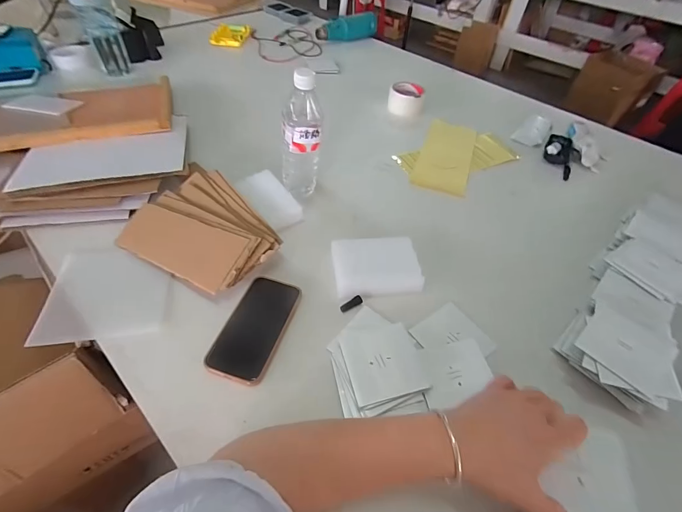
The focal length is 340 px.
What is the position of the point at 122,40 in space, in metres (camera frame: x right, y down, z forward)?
(-0.588, -0.579, 0.916)

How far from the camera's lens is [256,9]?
133.2 centimetres

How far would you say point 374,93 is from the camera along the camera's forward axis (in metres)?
0.946

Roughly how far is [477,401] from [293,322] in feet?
0.832

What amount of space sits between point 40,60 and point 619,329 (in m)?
1.358

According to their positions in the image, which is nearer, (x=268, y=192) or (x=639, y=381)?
(x=639, y=381)

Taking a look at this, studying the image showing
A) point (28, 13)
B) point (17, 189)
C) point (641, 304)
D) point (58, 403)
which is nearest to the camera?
point (641, 304)

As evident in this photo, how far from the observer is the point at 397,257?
537 mm

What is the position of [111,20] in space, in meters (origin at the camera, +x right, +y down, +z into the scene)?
(-0.594, -0.606, 0.878)

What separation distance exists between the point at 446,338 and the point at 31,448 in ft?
2.383

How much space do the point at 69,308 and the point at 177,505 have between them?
36.1 centimetres

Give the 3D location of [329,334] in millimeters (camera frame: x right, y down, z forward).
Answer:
(-16, 109, 470)

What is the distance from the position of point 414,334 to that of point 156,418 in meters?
0.335

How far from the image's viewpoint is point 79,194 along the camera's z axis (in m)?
0.568

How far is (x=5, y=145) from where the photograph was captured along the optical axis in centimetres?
64.0

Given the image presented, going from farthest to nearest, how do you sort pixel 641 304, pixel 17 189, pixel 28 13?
pixel 28 13 > pixel 17 189 > pixel 641 304

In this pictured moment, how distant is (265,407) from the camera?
402 millimetres

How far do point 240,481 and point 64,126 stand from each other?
31.04 inches

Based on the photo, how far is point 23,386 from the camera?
559 millimetres

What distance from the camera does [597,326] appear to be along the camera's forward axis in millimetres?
440

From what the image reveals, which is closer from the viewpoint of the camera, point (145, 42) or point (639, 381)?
point (639, 381)

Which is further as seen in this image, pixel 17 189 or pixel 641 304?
pixel 17 189

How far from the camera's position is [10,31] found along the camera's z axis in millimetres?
853
